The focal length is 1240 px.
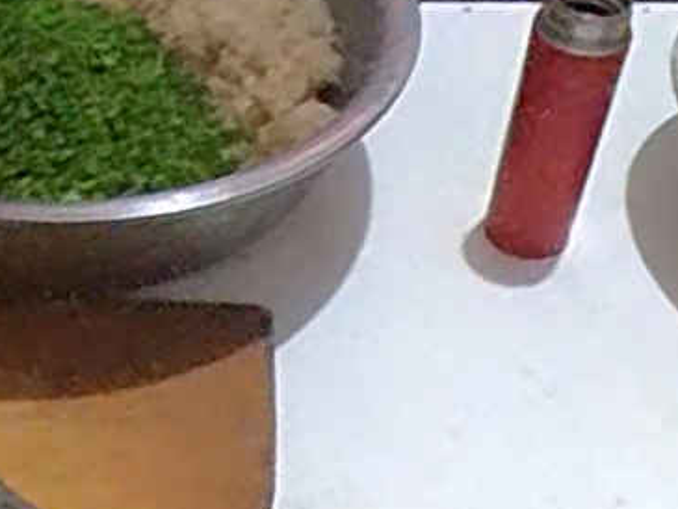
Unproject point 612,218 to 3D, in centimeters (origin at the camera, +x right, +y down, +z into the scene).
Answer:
(21.2, -2.7, 97.1)

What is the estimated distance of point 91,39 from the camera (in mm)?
870

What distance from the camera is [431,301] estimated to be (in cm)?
88.6

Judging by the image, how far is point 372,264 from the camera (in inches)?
35.28

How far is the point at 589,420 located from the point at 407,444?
0.426 feet

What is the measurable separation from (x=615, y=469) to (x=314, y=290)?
23.5 centimetres

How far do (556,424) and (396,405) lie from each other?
107mm

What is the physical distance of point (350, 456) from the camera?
0.768 meters

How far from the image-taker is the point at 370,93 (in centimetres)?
80.5

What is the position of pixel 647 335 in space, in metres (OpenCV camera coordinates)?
(0.221, 0.059, 0.892)

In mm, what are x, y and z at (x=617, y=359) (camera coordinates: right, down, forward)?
(195, 74, 868)

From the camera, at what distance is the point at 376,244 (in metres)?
0.907

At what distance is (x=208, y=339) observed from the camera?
2.656ft

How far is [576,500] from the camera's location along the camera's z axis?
0.764 metres

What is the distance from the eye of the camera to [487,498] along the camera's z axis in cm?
75.8

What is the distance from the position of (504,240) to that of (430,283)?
0.208 feet

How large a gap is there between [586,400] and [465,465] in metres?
0.111
